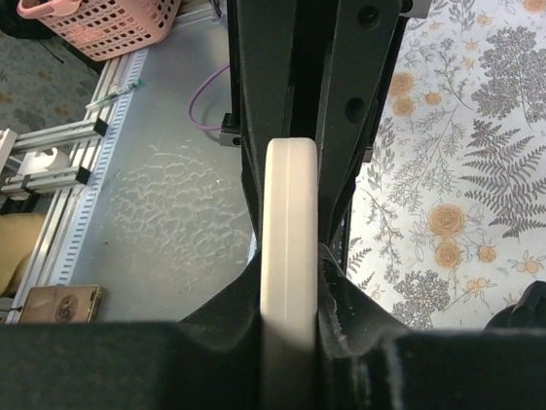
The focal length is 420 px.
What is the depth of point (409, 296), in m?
0.462
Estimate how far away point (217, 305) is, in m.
0.090
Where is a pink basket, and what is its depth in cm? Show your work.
Pixel: (112, 17)
Opposite edges: (18, 11), (177, 11)
Apparent span = 177 - 18 = 159 px
True span ≈ 30.6 cm
Distance from the camera = focal length * true span / apparent span = 420 * 30.6 / 159 = 80.8 cm
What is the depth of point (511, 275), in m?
0.430
